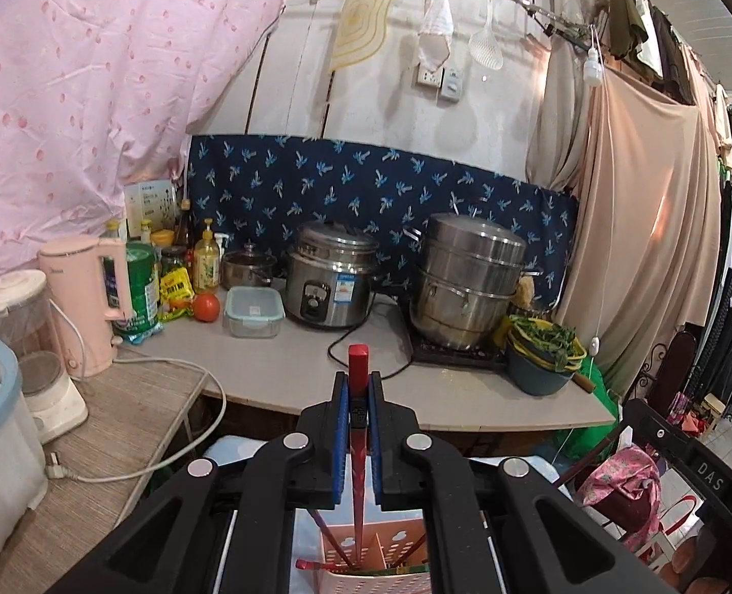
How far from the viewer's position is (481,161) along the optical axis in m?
1.07

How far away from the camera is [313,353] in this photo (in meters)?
0.73

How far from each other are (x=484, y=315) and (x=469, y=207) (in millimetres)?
449

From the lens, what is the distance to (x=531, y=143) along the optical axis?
1.03 meters

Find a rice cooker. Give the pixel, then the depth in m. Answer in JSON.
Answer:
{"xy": [332, 281], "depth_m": 0.783}

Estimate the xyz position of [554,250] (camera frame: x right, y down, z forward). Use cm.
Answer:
(68.5, -16.8, 98.4)

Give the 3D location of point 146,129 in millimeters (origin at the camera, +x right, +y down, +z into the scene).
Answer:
(-616, -477, 630)

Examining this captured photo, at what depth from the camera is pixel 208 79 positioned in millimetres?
743

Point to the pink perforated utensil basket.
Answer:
(372, 587)

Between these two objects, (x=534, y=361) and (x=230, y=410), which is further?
(x=534, y=361)

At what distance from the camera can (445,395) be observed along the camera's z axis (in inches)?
26.62

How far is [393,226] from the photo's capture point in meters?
1.03

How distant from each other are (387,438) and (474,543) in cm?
4.3

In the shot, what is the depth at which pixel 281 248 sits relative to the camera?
106.7cm

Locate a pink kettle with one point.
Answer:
(87,304)

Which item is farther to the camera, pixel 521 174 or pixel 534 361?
pixel 521 174

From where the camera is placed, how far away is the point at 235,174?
3.127 ft

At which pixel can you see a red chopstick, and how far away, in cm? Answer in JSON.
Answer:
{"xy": [358, 370], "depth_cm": 11.0}

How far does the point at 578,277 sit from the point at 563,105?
0.67 meters

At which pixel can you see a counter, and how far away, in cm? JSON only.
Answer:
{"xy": [265, 365], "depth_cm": 65.0}

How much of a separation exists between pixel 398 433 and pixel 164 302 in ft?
2.81

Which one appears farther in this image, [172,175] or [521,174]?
[521,174]

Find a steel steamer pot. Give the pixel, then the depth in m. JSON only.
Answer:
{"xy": [469, 279], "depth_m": 0.712}
